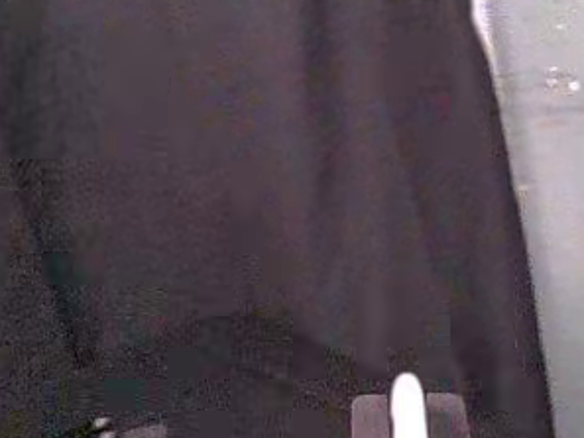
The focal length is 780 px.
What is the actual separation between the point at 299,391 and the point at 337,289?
24.6cm

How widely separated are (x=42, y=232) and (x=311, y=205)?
271mm

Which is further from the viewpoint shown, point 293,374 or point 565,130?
point 565,130

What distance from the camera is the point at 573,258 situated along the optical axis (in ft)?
2.69

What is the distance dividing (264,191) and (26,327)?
0.866ft

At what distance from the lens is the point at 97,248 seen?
2.583 feet

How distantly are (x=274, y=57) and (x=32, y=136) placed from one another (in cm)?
24.5

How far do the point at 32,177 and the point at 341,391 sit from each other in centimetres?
35.3

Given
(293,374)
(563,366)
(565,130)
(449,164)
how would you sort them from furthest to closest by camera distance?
(563,366), (449,164), (565,130), (293,374)

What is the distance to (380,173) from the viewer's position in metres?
0.84

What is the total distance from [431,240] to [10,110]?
17.84 inches

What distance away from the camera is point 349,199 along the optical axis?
2.774 ft

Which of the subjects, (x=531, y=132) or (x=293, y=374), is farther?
(x=531, y=132)

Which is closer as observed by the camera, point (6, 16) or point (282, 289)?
point (6, 16)

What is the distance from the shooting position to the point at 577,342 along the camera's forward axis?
85.3 cm

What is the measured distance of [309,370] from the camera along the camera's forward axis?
2.179ft

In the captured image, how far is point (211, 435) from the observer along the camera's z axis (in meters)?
0.61

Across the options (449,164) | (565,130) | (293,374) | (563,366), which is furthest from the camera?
(563,366)

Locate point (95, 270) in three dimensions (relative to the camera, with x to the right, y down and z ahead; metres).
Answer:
(-0.193, 0.049, 0.793)

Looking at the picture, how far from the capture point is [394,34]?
79.7 cm

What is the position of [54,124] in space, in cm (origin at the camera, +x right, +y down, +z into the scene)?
(-22.2, -9.0, 74.1)

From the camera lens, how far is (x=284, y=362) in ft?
2.28

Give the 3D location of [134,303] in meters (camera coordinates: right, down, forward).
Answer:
(-0.158, 0.084, 0.817)
